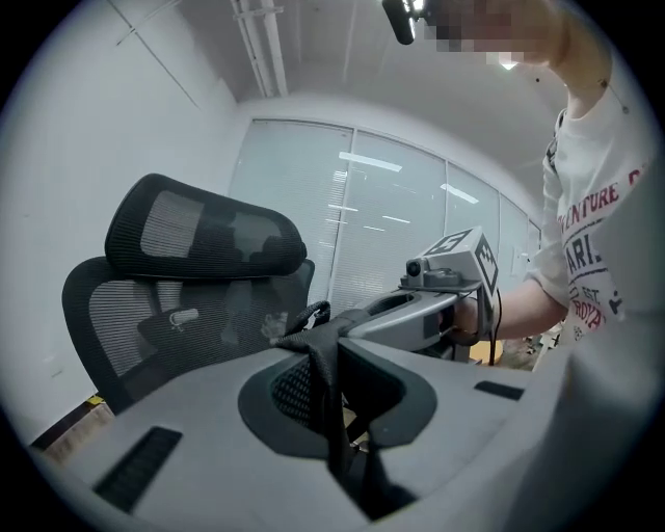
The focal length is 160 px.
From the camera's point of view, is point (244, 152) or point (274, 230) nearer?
point (274, 230)

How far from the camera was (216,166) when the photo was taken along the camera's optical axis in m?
1.17

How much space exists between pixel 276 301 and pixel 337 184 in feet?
4.12

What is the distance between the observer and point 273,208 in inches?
50.51

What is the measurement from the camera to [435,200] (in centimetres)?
139.8

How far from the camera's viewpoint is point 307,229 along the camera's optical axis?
4.335ft

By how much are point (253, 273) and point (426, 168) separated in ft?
6.20

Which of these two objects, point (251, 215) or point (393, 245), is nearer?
point (251, 215)

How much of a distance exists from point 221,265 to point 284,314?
0.20 meters

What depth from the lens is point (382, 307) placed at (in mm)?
163

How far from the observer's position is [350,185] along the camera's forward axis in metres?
1.33

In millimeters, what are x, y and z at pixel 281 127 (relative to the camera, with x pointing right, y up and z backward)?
(-506, 1362, -1225)

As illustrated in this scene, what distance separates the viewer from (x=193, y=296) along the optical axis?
0.741 feet

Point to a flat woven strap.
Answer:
[324, 364]

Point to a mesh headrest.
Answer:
(203, 240)

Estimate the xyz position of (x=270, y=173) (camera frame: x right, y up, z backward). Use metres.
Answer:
(-0.558, 0.829, -1.257)

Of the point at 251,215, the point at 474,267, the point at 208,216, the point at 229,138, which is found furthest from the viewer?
the point at 229,138

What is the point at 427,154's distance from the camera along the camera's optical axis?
53.58 inches

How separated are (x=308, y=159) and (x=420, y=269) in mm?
1510
